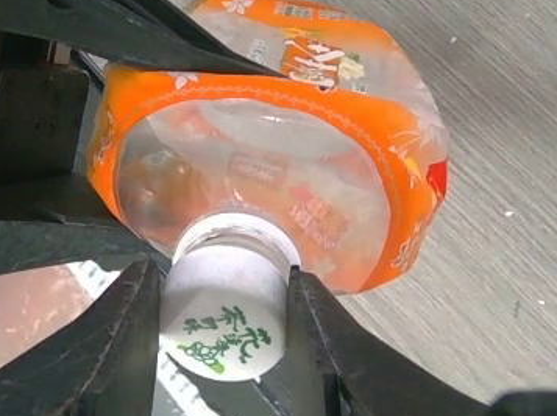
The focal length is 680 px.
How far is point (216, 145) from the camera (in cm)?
18.6
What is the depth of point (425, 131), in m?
0.20
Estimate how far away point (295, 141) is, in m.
0.18
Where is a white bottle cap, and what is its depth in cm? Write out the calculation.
Location: (234, 256)
Opposite edges: (213, 379), (242, 213)
Size in the image = √((242 - 213)² + (379 - 213)²) = 169 px
Real size ≈ 3.8 cm
Distance from the camera = focal length · real size / size in the image = 680 · 3.8 / 169 = 15.3 cm
